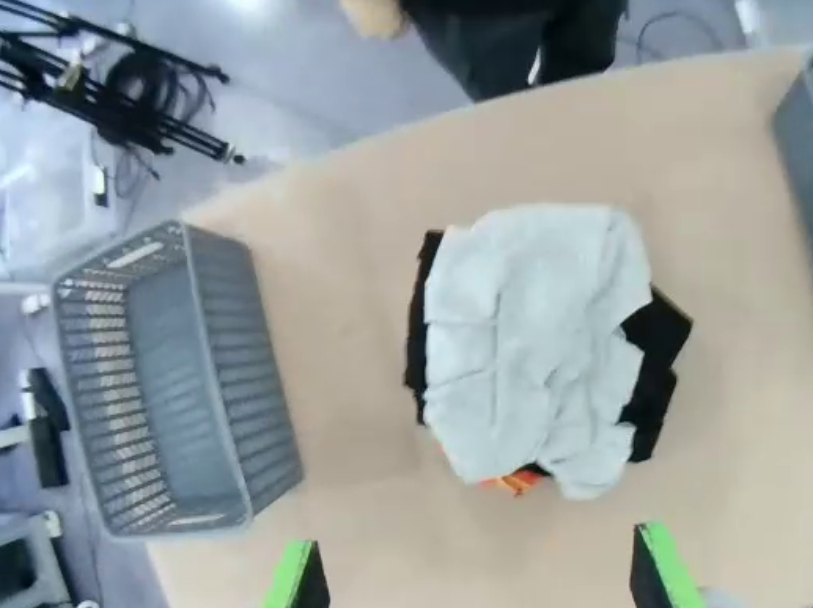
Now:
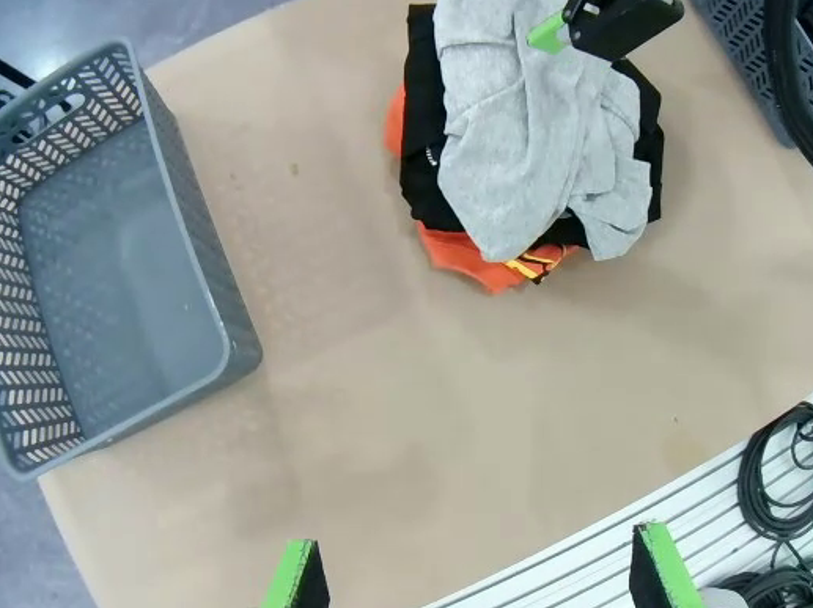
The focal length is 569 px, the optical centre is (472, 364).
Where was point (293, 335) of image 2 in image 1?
[328, 468]
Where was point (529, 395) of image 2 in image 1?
[504, 562]
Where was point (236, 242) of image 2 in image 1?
[292, 382]
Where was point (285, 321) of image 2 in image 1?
[323, 456]
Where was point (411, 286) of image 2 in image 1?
[424, 455]
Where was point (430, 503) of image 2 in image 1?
out of view
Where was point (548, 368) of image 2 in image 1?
[524, 546]
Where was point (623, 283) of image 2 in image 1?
[613, 492]
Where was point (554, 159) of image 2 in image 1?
[521, 432]
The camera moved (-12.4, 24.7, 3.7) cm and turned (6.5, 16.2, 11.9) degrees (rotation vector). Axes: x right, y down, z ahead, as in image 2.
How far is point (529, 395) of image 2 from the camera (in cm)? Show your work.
In image 1: (504, 562)
Lens distortion: too large to triangulate
Depth ≈ 49.6 cm
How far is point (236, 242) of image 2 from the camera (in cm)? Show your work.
In image 1: (292, 382)
Lens distortion: too large to triangulate
Depth ≈ 47.1 cm
